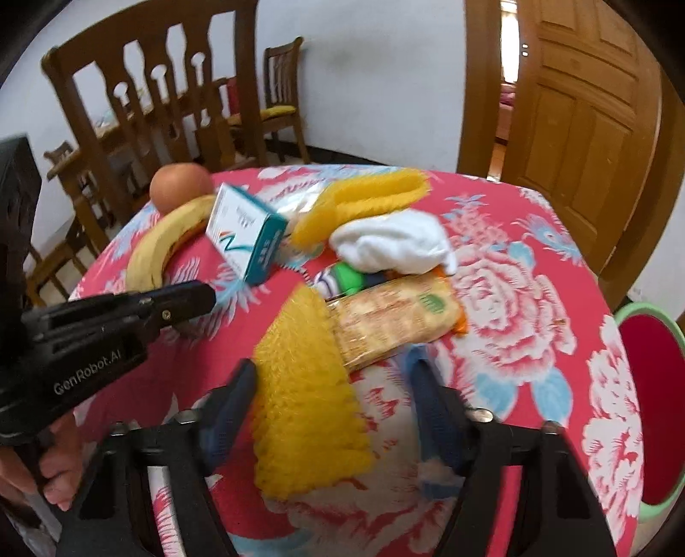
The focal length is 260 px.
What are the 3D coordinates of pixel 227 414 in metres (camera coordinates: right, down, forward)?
(-0.038, 0.043, 0.081)

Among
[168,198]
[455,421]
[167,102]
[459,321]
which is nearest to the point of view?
[455,421]

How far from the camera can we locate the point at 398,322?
0.129 meters

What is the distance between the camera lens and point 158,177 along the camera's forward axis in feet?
0.721

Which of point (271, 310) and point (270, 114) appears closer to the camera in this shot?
point (271, 310)

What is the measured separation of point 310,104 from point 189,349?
1725 mm

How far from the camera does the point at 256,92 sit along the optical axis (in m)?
0.409

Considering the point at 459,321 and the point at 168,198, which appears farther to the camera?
the point at 168,198

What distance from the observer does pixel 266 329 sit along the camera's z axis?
158 mm

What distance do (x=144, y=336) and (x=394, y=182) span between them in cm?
15.0

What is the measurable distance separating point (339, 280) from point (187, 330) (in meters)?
0.106

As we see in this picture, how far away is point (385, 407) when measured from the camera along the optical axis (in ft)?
0.397

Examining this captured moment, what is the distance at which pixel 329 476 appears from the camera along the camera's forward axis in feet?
0.302

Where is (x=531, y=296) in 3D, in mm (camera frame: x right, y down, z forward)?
(144, 2, 156)

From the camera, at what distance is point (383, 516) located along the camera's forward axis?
84 mm

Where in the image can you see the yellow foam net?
(306, 399)

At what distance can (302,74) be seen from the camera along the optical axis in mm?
1215

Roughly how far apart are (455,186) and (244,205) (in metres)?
0.230
